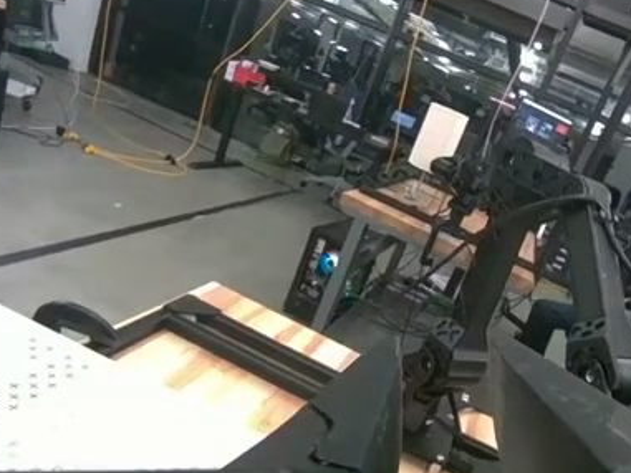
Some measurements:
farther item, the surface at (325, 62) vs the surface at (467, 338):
The surface at (325, 62).
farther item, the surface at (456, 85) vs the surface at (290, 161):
The surface at (290, 161).
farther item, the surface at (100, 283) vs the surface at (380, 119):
The surface at (380, 119).
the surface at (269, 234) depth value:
4.01 m.
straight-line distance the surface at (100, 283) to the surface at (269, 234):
1.53 m.
